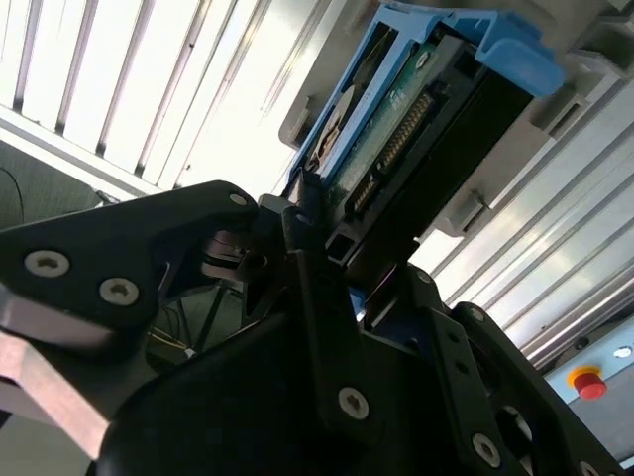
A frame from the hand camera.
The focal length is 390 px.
farther target (the disk at x=395, y=139, the spot at x=230, y=297): the spot at x=230, y=297
distance camera to the spot at x=496, y=45: 0.090 meters
closer: the spot at x=123, y=174 or the spot at x=53, y=211: the spot at x=123, y=174
the spot at x=543, y=302 camera range: 0.443 meters
measured distance the spot at x=123, y=174 to the disk at x=395, y=139: 0.354 meters
depth to the spot at x=66, y=200: 1.380 meters
